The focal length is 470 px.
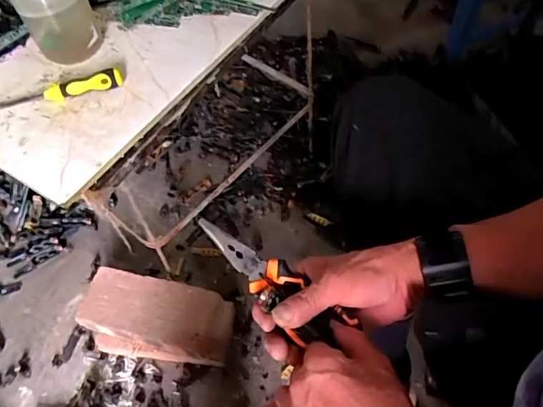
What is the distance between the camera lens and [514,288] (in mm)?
354

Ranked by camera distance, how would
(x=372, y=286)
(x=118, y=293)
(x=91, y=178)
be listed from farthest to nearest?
(x=118, y=293) > (x=91, y=178) > (x=372, y=286)

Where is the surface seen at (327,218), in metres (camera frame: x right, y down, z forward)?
(0.105, 0.029, 0.887)

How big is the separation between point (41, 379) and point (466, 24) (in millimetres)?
919

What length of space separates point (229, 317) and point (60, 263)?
1.175 ft

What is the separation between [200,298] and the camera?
738 mm

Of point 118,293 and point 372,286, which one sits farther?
point 118,293

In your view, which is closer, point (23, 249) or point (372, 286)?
point (372, 286)

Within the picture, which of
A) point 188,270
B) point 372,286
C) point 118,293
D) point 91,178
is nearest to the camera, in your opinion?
point 372,286

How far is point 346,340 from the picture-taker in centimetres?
35.9

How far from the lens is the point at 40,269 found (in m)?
0.881

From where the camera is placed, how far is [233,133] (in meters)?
1.013

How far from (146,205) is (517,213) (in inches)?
28.82

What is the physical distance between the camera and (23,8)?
495mm

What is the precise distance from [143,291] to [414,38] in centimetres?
80.6

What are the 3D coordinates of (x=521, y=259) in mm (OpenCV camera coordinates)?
(183, 41, 348)

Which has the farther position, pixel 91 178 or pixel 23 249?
pixel 23 249

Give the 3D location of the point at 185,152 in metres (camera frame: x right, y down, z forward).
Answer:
(-0.182, -0.108, 1.002)

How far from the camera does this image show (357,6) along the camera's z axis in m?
1.140

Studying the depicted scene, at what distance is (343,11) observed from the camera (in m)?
1.131

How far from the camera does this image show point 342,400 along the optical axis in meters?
0.307

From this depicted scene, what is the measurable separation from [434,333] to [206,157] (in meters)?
0.730

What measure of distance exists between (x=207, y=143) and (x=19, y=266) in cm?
43.2
